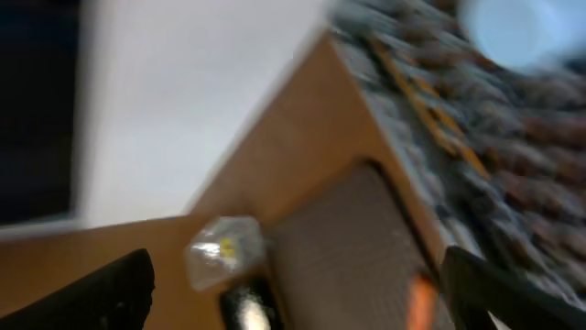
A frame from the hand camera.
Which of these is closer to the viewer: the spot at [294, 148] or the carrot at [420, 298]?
carrot at [420, 298]
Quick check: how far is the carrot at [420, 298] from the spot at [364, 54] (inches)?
14.4
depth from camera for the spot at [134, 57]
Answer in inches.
20.4
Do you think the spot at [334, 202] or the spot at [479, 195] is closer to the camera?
spot at [479, 195]
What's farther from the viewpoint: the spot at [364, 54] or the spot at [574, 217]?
spot at [364, 54]
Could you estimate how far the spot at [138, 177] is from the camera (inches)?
34.6
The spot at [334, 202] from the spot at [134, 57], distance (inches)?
17.8
